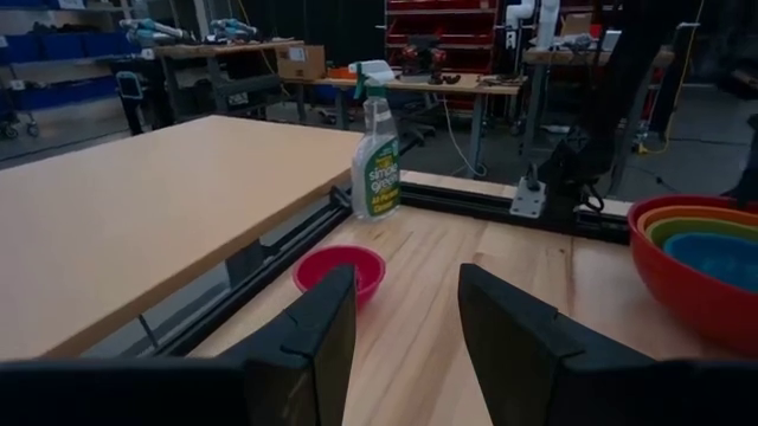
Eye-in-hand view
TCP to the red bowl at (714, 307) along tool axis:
22.7 centimetres
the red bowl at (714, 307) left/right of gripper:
Right
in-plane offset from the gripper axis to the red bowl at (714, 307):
Right: 31.9 centimetres; down: 15.7 centimetres
